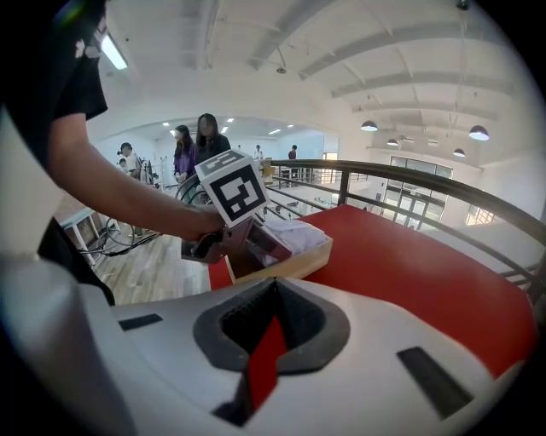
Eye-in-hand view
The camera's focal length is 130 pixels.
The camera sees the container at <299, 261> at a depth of 24.2 centimetres.
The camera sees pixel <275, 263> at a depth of 21.7 centimetres.
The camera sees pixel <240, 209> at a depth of 14.8 centimetres.
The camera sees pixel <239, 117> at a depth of 292.3 centimetres.
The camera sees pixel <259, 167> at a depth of 157.4 centimetres.
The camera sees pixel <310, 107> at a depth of 361.6 centimetres.
